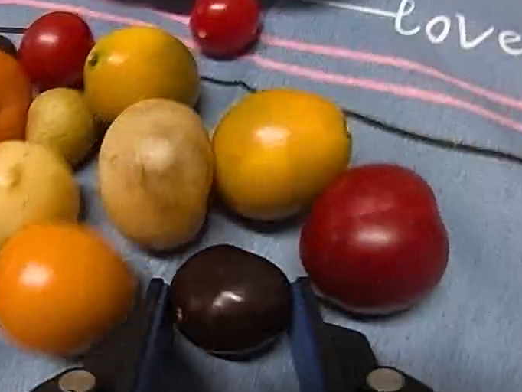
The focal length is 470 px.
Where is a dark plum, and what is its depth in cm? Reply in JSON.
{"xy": [230, 301], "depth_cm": 10.7}
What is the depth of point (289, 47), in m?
0.192
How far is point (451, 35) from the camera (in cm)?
19.1
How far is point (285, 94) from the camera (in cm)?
13.1
